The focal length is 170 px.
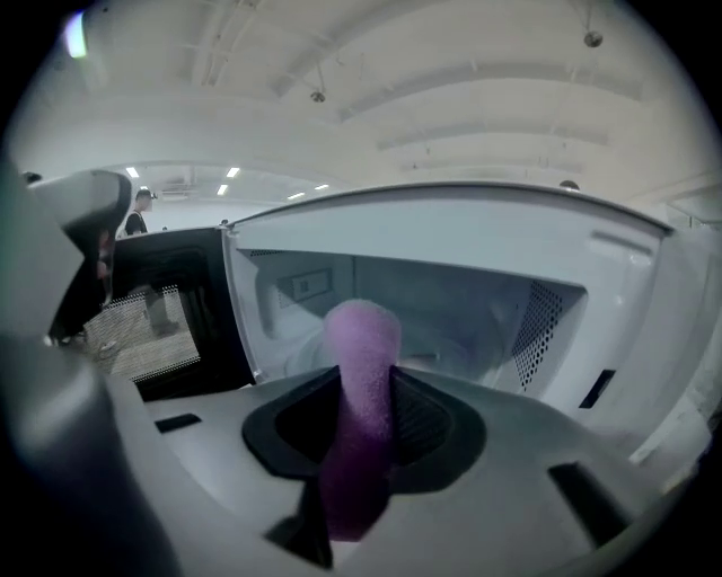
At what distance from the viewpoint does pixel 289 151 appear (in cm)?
277.9

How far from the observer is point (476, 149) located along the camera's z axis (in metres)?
3.08

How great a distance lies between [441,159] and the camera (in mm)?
3868

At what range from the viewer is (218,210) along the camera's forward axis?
489.6 centimetres

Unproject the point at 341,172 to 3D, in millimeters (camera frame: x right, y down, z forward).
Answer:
(-533, -2829, 3828)

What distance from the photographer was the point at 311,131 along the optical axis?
2847 millimetres

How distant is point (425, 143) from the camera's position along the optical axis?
3402mm

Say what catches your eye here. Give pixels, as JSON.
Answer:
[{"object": "glass turntable plate", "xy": [295, 352]}, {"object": "soft purple cloth", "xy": [359, 428]}]

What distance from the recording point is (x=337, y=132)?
322.6cm

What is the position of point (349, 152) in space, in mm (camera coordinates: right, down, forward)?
(-337, -3371, 3688)

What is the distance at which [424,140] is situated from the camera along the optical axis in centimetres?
329.2
